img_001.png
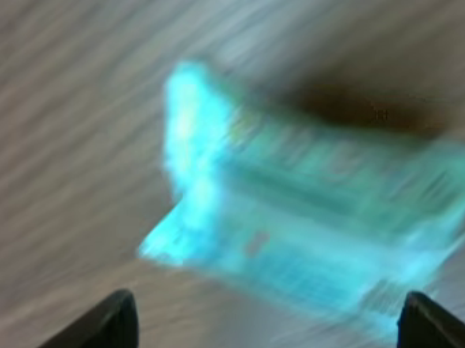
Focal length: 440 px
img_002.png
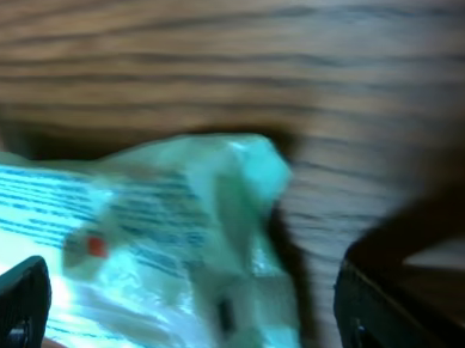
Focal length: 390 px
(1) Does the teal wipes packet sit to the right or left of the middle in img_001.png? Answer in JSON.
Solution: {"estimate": "right"}
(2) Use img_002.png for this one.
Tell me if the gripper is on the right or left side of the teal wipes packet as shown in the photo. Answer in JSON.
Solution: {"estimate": "right"}
